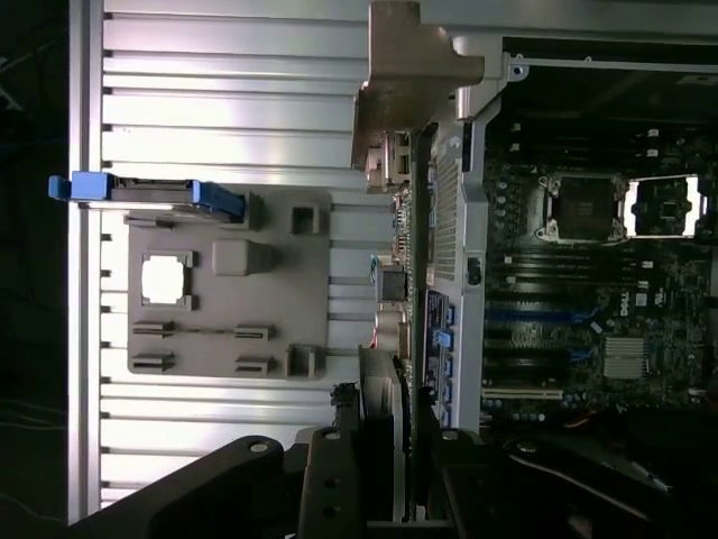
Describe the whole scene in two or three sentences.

A dark gripper reaches in from the bottom edge over a ribbed, silvery metal surface. On the left is a gray fixture with slots and raised holders, with a blue and black part sitting at its top. On the right is an open computer case with a circuit board, slots and a Dell logo visible inside.

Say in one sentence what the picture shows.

The picture shows a robot gripper working above a ribbed metal surface that holds a gray fixture and an open computer with its circuit board exposed.

Which sits closer to the camera, point x=152, y=35 or the point at pixel x=388, y=389, in this frame?

The point at pixel x=388, y=389

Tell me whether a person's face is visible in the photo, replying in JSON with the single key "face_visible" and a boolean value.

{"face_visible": false}

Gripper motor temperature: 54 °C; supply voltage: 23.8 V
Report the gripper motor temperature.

The gripper motor temperature is 54 °C.

